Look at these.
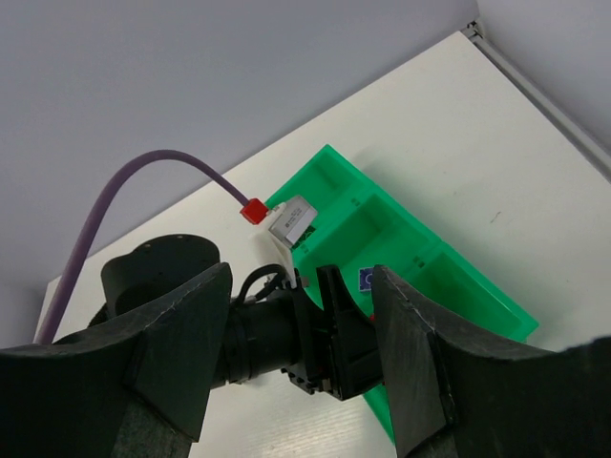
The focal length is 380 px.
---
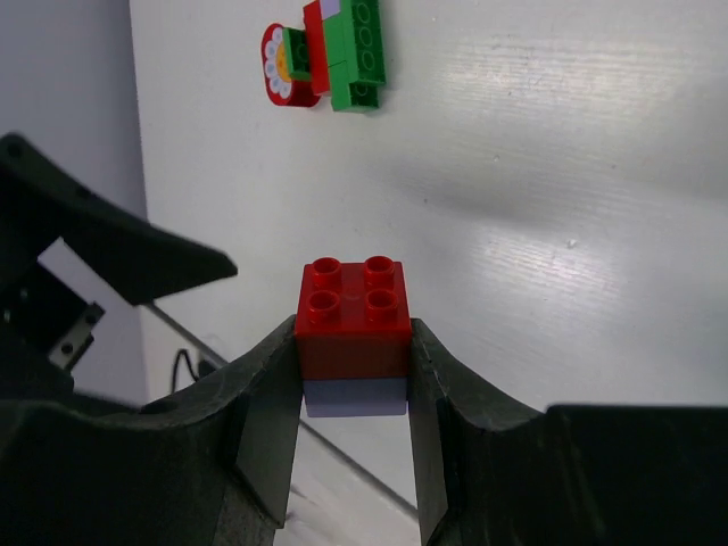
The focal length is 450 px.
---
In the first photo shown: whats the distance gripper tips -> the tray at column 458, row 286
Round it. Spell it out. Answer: twenty-nine centimetres
